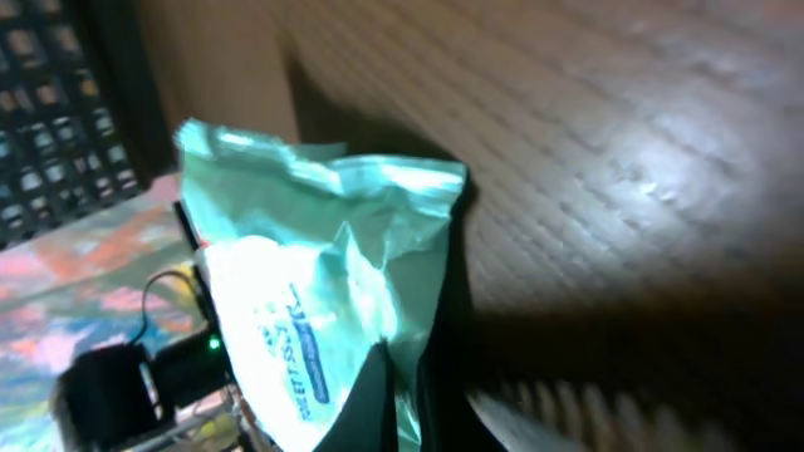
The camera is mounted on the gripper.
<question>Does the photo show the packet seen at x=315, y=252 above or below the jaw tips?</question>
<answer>above</answer>
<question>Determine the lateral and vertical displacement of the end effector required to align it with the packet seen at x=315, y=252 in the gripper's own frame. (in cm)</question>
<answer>left: 1.8, up: 2.8</answer>
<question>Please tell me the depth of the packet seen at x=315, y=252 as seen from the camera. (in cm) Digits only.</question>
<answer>9.0</answer>
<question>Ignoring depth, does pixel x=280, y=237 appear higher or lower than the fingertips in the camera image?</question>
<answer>higher</answer>
